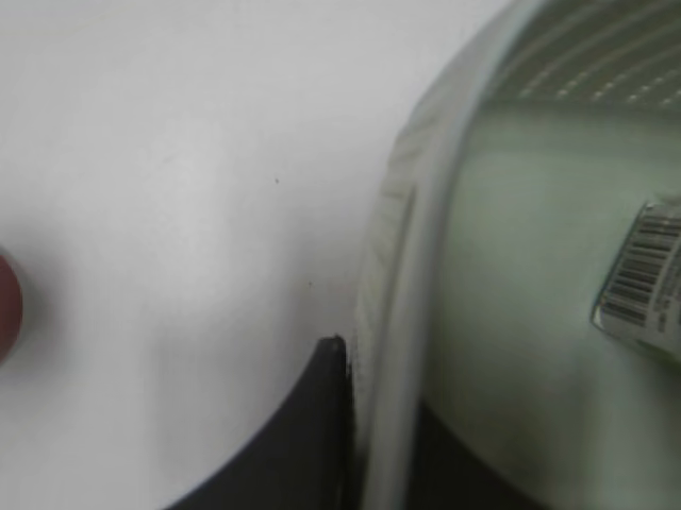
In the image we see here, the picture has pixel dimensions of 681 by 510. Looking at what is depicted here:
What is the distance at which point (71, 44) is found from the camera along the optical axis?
207 millimetres

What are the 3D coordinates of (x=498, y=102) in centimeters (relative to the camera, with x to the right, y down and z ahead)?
(5.7, -5.0, 19.2)

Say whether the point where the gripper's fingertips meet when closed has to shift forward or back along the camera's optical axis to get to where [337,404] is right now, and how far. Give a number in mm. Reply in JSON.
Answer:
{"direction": "back", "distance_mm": 29}

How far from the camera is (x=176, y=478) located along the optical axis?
0.210 meters

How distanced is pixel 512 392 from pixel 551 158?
9.0 cm

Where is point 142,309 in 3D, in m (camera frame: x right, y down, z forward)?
(-0.080, 0.028, 0.208)

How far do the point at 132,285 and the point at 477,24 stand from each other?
17.5cm

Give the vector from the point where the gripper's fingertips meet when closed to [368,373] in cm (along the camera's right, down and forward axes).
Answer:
(0.3, -0.7, -2.0)

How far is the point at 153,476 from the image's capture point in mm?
209

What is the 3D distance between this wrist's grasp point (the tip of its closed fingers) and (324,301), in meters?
0.095

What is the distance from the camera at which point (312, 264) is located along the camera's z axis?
0.701 ft

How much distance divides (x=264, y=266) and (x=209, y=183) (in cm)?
4.0

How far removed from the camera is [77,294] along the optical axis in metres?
0.206

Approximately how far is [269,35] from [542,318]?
0.156 meters

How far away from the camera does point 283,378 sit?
8.39 inches

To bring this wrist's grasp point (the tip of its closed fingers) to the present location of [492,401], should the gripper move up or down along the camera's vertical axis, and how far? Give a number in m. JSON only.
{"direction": "down", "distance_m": 0.029}

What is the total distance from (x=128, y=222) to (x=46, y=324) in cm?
5.0

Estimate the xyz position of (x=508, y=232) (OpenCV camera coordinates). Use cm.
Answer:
(6.2, -0.3, 19.8)

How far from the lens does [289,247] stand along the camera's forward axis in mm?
213

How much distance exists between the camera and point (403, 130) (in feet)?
0.704

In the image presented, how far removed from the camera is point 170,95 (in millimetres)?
210

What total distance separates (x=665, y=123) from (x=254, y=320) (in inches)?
6.96
